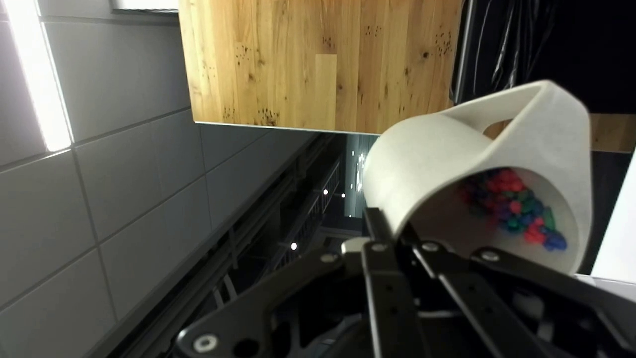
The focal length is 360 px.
- depth to the point at (13, 63): 1.54 meters.
- the point at (32, 298) depth value: 1.74 meters.
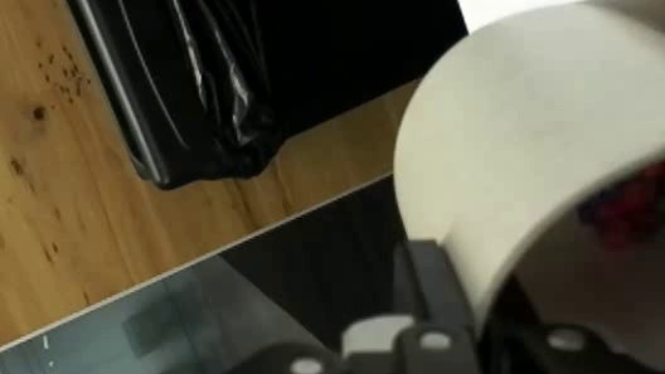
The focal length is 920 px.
- depth to the point at (17, 107): 1.77 meters.
- the point at (20, 338) depth value: 1.79 meters.
